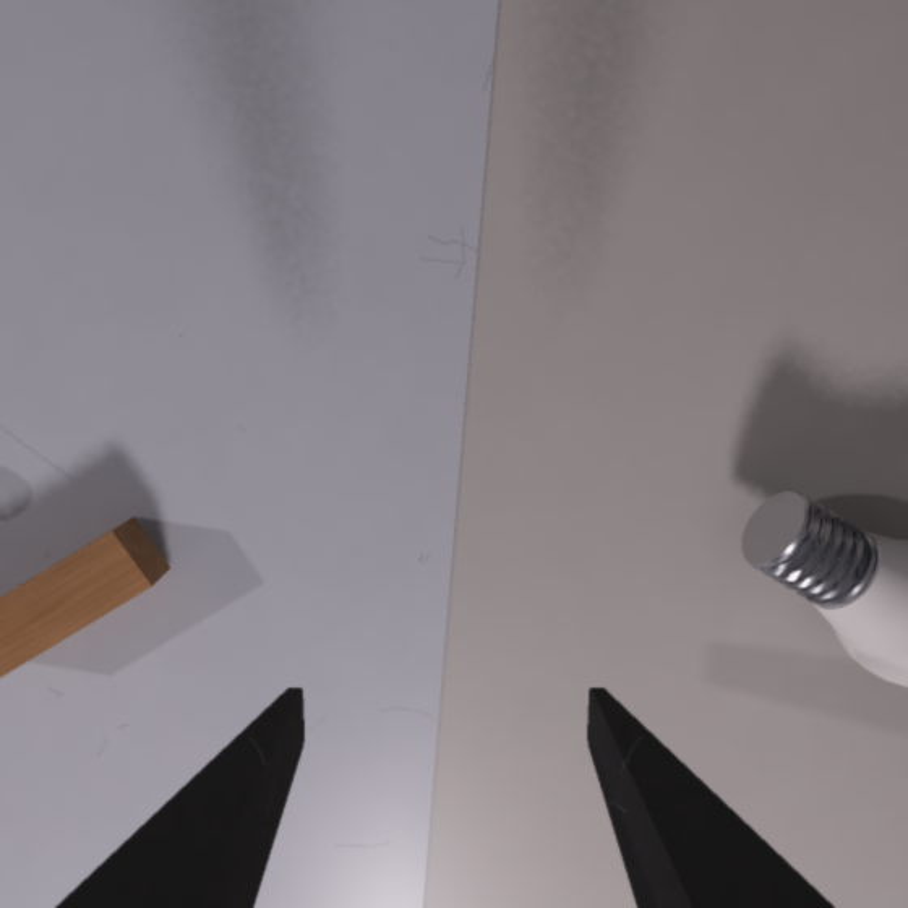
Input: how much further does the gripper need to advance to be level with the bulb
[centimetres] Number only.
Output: 4.4
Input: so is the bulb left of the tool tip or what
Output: no
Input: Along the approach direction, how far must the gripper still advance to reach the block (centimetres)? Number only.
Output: 4.3
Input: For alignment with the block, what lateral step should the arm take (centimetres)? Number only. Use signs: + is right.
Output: -10.1
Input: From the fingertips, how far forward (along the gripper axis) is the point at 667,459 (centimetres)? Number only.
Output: 7.4
